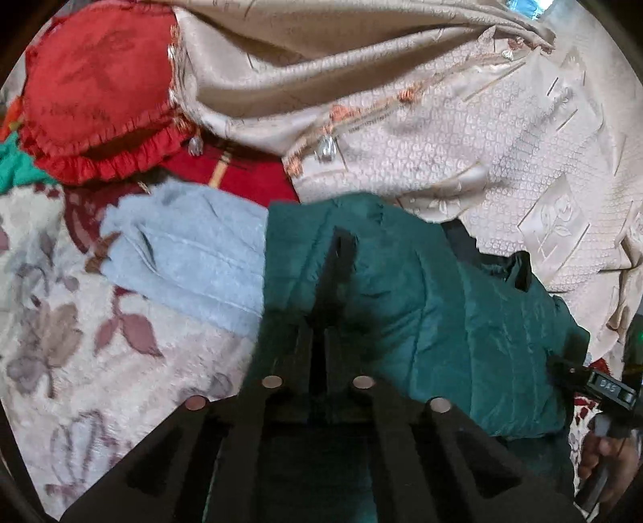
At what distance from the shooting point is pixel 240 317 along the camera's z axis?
19.8 cm

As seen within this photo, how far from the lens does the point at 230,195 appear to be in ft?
0.910

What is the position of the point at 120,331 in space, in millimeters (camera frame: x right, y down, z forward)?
(-180, 55, 163)

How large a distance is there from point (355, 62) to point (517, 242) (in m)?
0.331

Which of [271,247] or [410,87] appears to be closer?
[271,247]

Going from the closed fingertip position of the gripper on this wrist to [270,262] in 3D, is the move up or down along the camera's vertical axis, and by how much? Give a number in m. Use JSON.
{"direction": "up", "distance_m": 0.041}

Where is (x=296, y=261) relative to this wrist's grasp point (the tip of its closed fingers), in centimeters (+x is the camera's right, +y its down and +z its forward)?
(-1.9, -4.2, 5.6)

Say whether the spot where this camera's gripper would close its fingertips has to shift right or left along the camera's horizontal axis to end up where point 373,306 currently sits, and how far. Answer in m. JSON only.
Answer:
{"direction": "right", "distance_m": 0.034}

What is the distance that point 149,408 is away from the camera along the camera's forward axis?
0.123m

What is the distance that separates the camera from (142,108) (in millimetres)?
212

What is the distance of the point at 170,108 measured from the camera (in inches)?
9.40

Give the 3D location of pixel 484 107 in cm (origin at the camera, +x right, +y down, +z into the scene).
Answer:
(20.2, -20.2, 20.7)

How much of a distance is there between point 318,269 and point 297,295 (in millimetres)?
24

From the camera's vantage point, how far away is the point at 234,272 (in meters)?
0.220

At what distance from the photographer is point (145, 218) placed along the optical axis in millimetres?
209

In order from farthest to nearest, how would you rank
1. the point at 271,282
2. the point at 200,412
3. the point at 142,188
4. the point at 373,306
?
the point at 142,188 → the point at 271,282 → the point at 373,306 → the point at 200,412

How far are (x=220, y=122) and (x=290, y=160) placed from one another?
10.4cm

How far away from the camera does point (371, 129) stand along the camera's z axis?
264 mm

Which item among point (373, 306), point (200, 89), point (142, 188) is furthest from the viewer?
point (142, 188)

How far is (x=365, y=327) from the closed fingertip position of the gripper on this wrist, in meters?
0.034

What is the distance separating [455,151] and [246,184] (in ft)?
0.872

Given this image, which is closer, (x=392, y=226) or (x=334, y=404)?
(x=334, y=404)

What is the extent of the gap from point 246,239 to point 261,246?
0.017 meters

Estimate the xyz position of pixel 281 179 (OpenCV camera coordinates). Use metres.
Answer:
(-0.050, -0.113, 0.293)

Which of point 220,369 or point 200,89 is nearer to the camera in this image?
point 220,369

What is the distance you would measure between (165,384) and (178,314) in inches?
2.82

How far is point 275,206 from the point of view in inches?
8.19
